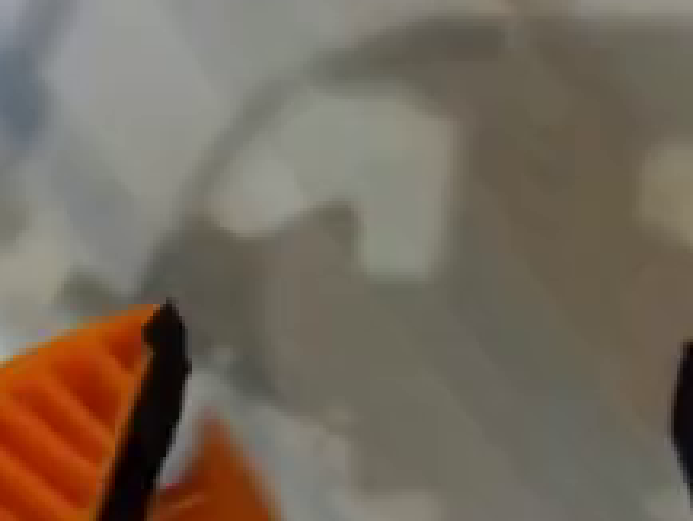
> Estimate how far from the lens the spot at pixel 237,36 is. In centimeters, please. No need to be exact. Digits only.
38
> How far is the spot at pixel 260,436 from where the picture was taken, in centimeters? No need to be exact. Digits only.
40
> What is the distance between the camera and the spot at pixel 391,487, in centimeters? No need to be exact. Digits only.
40
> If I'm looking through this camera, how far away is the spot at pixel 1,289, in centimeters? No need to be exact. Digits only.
40
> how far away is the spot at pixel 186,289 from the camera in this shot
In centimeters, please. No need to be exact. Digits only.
40
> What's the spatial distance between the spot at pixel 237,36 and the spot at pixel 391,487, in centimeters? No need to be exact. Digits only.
16
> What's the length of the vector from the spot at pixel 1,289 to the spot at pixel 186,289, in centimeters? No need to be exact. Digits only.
6
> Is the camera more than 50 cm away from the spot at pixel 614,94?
No
